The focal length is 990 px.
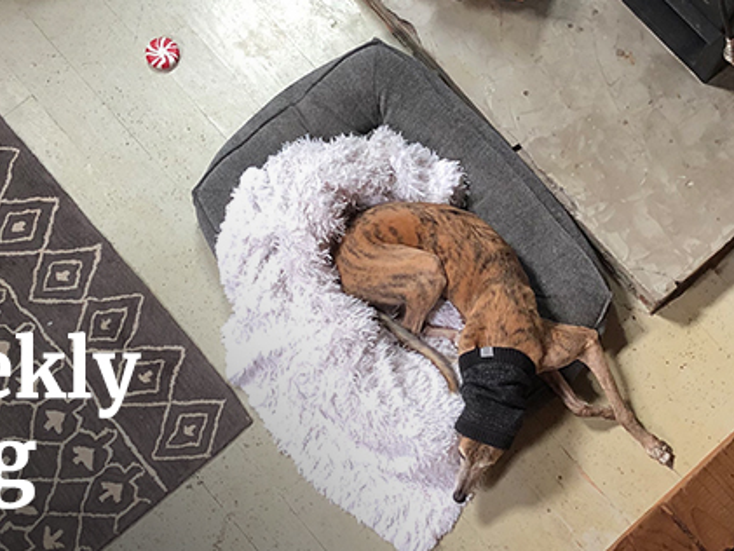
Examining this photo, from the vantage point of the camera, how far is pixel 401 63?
2881 mm

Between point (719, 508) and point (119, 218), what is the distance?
2.42 m

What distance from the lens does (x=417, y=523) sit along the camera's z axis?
2.73 metres

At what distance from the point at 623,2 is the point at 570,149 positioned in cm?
47

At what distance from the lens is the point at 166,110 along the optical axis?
124 inches

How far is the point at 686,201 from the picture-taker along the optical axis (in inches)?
107

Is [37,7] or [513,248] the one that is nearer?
[513,248]

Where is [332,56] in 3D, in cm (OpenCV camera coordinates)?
(-11, -68, 311)

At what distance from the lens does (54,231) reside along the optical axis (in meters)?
3.11

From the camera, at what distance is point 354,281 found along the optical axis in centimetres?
268

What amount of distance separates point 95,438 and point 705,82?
2041 millimetres

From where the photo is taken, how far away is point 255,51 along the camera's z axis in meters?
3.14

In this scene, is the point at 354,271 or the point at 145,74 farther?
the point at 145,74

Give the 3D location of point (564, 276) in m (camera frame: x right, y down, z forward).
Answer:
(0.54, 0.00, 2.69)

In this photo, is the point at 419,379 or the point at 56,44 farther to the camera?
the point at 56,44

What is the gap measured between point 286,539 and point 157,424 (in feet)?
1.66

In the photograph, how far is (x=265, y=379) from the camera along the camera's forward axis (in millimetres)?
2868

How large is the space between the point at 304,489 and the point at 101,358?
720 millimetres

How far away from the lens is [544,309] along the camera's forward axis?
2.70 m

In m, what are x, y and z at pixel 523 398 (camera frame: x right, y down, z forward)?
(0.40, 0.32, 2.54)

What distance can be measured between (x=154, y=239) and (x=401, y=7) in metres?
1.02
